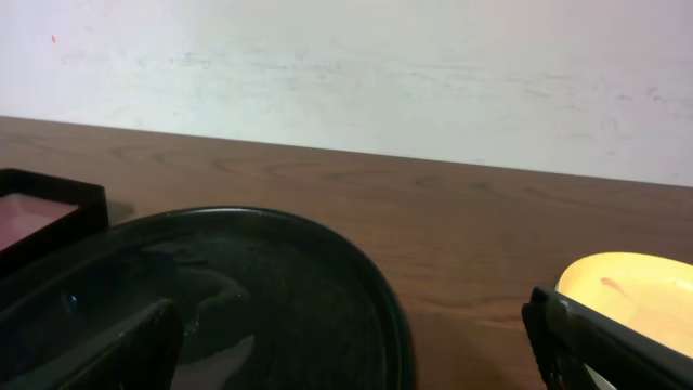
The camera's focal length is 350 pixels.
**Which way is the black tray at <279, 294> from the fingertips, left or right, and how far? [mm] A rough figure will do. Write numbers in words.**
fifty-nine millimetres left

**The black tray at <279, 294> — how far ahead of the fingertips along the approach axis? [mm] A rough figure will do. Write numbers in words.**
one hundred eighty millimetres

